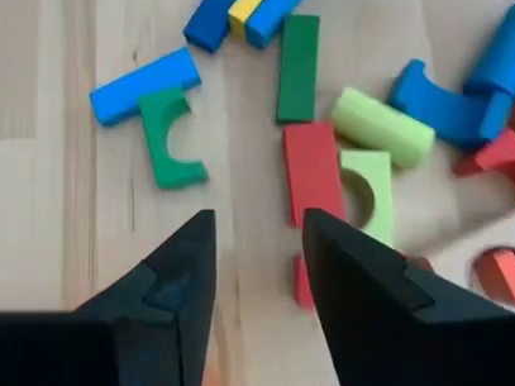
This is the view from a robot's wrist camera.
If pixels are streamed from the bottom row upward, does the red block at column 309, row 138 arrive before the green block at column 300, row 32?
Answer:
yes
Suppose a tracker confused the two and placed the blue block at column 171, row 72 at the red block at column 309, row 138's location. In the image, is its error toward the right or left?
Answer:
right
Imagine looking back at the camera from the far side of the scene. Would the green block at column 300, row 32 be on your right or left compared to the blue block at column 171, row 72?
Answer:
left
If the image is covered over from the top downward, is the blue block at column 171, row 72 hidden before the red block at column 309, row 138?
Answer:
yes
